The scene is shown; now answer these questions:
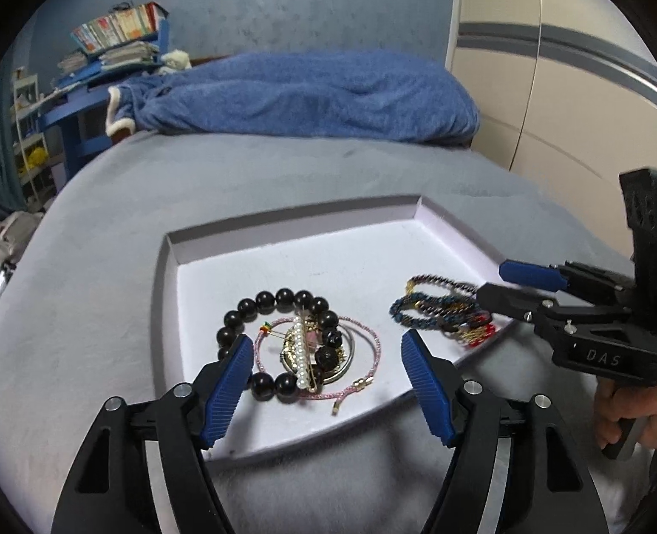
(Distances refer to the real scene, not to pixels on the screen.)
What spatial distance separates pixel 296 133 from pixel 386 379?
31.43 inches

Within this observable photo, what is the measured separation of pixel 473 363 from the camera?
167mm

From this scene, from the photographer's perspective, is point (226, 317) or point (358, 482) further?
point (226, 317)

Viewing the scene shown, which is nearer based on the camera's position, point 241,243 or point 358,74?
point 241,243

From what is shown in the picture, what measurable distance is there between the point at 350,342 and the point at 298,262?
3.68 inches

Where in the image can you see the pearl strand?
(301, 356)

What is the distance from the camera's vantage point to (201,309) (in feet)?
0.598

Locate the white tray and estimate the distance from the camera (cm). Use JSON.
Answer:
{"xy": [329, 262], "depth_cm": 24.1}

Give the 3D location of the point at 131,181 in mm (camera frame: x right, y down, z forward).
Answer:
(-369, -162, 370)

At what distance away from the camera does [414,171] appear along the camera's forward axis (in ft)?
1.697

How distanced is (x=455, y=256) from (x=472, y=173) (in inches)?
18.99

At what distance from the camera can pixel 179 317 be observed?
0.566ft

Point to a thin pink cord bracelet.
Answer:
(363, 356)

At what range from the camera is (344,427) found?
107 millimetres

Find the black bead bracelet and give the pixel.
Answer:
(282, 307)

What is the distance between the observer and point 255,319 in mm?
182

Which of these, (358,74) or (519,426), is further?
(358,74)

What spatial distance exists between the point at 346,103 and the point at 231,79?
1.583ft

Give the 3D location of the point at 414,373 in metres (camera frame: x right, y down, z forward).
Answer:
(0.034, 0.042, 0.093)

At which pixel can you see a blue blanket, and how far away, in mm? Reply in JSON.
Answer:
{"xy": [312, 96], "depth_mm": 731}

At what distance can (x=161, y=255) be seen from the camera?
17.6cm

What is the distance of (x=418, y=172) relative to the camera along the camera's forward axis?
52.0 cm
